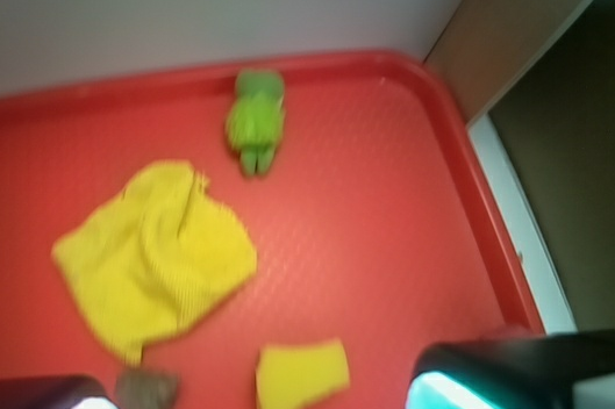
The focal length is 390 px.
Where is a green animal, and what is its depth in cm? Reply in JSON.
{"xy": [256, 117], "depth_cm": 27.0}
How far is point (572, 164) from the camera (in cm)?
27.0
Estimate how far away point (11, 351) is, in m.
0.237
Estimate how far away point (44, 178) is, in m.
0.273
